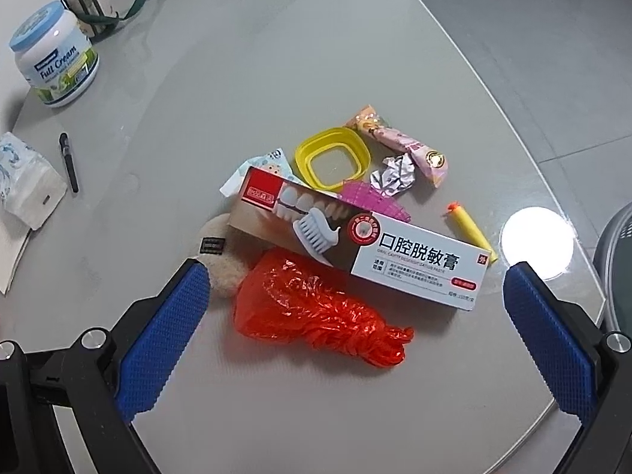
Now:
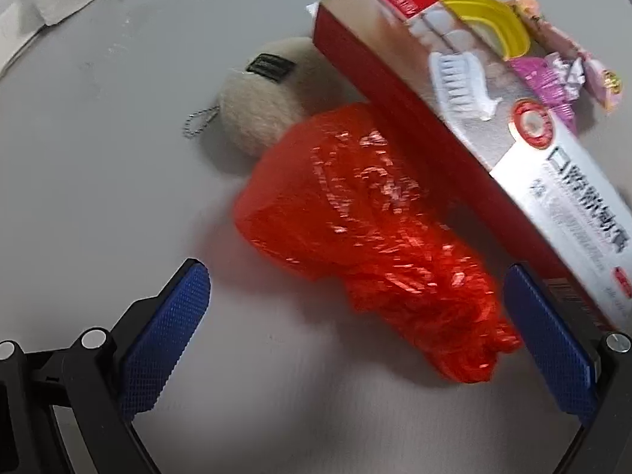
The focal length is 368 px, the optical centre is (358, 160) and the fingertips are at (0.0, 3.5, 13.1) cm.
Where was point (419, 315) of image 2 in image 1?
[343, 340]
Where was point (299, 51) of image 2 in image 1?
[223, 227]
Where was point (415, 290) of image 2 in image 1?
[336, 328]
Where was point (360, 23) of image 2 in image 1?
[250, 226]
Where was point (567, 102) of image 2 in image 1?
[404, 188]
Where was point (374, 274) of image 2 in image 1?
[314, 328]
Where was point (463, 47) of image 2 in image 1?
[308, 207]
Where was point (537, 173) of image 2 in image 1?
[375, 257]
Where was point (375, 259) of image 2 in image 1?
[311, 321]
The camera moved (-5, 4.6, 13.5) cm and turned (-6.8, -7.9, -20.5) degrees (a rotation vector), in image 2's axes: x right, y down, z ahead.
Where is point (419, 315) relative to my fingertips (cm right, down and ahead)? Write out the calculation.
Match in image 1: (343, 340)
Lens distortion: too large to triangulate
Depth by eye ≈ 14.0 cm
Right of the camera ≈ 2.5 cm
Down from the camera ≈ 6.4 cm
Offset = (right, down, depth) - fingertips = (2.5, 6.4, 14.0) - (0.0, 3.5, 13.1) = (2.5, 2.9, 0.9) cm
Would the fingertips close on that exact spot? no
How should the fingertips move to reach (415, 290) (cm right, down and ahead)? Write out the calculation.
Match in image 1: (336, 328)
Lens distortion: too large to triangulate
Depth by eye ≈ 13.4 cm
Right of the camera ≈ 2.2 cm
Down from the camera ≈ 5.0 cm
Offset = (right, down, depth) - fingertips = (2.2, 5.0, 13.4) - (0.0, 3.5, 13.1) = (2.2, 1.5, 0.3) cm
Would the fingertips close on that exact spot? maybe
